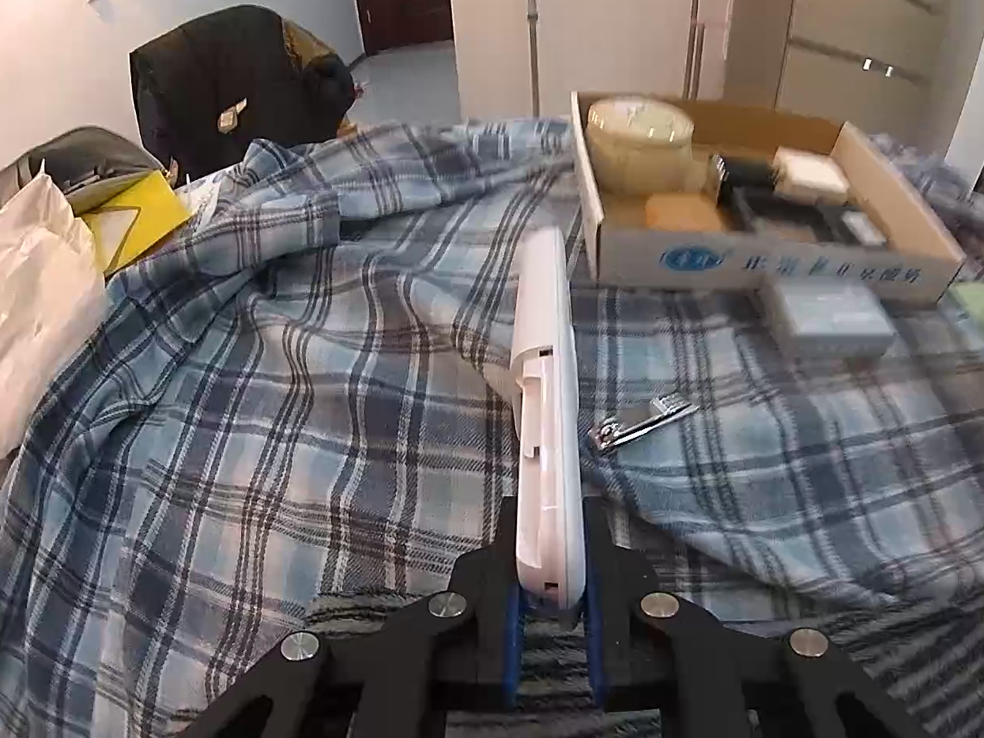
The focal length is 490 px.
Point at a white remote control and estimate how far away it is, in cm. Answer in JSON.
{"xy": [544, 389], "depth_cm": 11.6}
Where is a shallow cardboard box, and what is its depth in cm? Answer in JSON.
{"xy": [774, 263], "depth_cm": 22.3}
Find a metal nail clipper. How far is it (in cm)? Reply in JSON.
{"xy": [639, 421], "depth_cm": 19.6}
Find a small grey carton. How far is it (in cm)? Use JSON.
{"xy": [829, 318], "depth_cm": 20.6}
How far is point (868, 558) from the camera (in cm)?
15.3
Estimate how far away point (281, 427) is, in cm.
19.3
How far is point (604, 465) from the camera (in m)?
0.178
